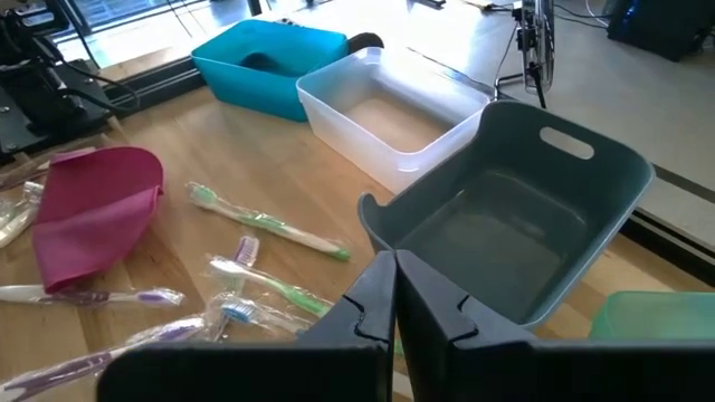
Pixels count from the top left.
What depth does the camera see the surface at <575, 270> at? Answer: 0.8 ft
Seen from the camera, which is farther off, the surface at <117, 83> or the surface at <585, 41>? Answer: the surface at <585, 41>
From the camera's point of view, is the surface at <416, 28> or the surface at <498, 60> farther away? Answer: the surface at <416, 28>
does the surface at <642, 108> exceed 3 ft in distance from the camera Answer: yep
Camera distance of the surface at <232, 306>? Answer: 0.9 ft
